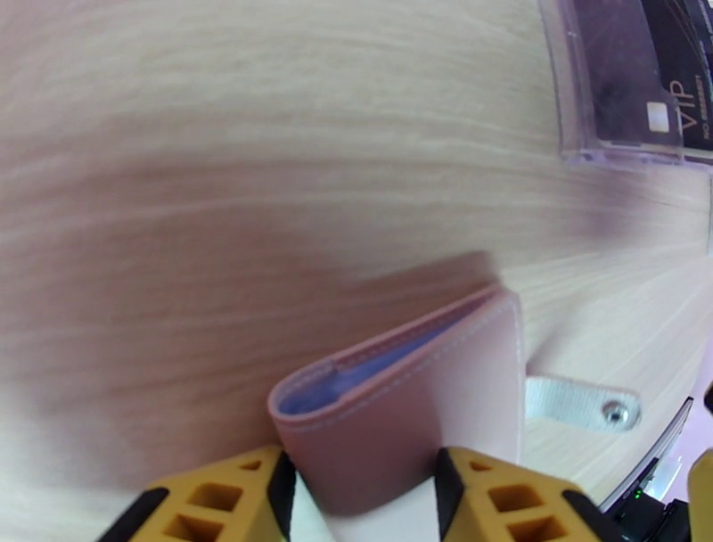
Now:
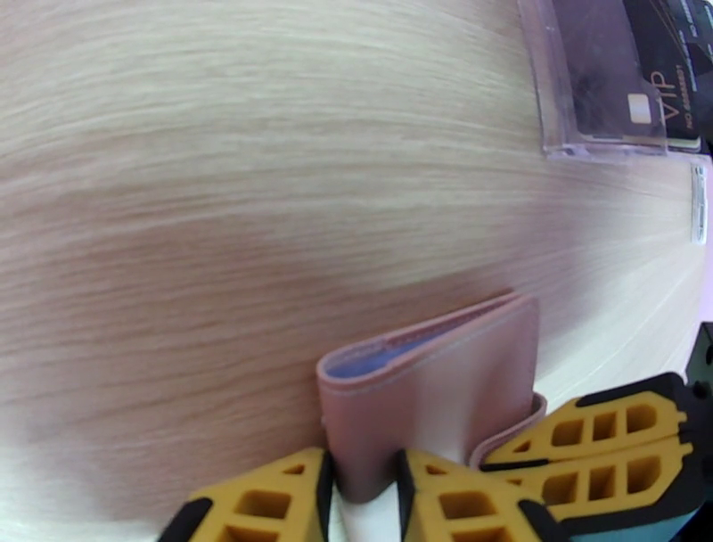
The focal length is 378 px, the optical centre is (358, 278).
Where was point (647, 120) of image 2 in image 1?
[665, 129]
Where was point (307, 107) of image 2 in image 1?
[329, 103]
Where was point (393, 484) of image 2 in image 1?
moved
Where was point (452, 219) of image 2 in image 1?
[468, 218]
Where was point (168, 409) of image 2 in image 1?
[181, 390]
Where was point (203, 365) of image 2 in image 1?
[217, 349]
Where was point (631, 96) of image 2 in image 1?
[650, 105]
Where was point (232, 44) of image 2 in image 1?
[257, 39]
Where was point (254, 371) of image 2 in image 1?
[267, 356]
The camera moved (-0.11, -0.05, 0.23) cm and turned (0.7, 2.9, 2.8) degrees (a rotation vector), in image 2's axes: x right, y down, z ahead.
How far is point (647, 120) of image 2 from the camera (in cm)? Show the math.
In image 1: (665, 129)
Lens distortion: too large to triangulate
Depth by eye ≈ 9.3 cm
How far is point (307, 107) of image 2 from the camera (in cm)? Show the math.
In image 1: (329, 103)
Lens distortion: too large to triangulate
Depth by eye ≈ 7.6 cm
